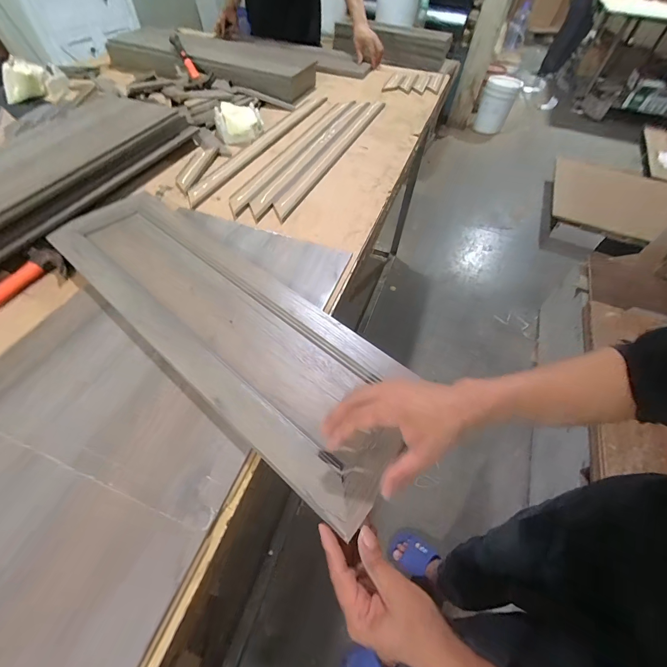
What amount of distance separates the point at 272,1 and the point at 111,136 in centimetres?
112.7

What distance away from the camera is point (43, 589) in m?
0.277

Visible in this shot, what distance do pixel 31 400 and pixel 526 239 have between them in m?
2.399

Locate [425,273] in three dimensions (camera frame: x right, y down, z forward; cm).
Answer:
(55.5, -36.3, 186.1)

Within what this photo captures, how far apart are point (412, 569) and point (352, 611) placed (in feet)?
2.802

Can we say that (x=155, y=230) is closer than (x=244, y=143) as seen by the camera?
Yes

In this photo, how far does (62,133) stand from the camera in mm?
611

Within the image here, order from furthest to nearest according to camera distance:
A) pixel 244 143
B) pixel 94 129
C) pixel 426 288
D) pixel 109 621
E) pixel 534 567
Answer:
pixel 426 288
pixel 244 143
pixel 94 129
pixel 534 567
pixel 109 621

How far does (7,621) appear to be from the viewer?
0.263 metres

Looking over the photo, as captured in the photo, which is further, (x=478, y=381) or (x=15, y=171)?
(x=15, y=171)

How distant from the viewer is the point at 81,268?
0.489 metres

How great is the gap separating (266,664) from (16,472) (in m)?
0.908

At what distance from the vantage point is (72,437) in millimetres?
354

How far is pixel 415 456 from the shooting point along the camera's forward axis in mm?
274

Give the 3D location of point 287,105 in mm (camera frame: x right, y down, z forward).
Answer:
(-139, -685, 925)

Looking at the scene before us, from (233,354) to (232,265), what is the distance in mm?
173

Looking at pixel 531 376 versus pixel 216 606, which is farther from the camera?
pixel 216 606

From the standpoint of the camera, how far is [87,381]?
0.388 meters

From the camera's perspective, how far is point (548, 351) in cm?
143.7

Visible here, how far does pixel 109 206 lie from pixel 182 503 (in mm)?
570

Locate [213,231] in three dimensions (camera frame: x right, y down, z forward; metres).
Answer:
(-0.221, -0.188, 0.566)

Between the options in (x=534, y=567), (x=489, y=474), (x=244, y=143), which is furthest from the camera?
(x=489, y=474)

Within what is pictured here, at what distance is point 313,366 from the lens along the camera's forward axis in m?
0.407
